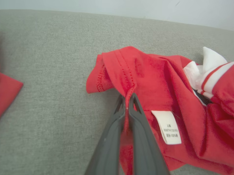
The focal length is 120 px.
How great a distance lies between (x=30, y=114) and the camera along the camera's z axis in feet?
0.398

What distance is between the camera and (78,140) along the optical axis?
0.114m

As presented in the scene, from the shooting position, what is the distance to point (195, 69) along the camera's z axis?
0.463 ft

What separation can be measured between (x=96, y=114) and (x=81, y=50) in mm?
100

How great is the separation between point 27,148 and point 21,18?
238mm

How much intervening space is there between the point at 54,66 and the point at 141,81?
0.113 m

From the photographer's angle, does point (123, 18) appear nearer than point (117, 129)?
No

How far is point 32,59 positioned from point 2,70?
0.114 ft

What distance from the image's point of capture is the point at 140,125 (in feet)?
0.226

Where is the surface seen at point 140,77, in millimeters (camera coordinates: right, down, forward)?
(23, -10, 116)

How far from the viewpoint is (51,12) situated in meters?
0.248

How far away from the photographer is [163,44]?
8.40 inches

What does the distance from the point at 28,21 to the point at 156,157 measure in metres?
0.284

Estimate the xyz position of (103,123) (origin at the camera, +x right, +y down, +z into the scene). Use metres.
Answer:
(-0.014, 0.037, 0.124)

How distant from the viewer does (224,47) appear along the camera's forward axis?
24.7 centimetres

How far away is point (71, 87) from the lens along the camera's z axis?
14.2cm

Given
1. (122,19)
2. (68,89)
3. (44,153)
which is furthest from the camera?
(122,19)

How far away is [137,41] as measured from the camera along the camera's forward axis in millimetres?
208

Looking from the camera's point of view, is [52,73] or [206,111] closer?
[206,111]

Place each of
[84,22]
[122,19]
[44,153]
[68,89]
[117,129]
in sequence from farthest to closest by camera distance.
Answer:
[122,19]
[84,22]
[68,89]
[44,153]
[117,129]

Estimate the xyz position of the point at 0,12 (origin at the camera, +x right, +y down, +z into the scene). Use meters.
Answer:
(-0.231, -0.149, 0.229)

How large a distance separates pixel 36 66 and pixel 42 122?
76 millimetres

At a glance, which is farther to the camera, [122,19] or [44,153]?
[122,19]
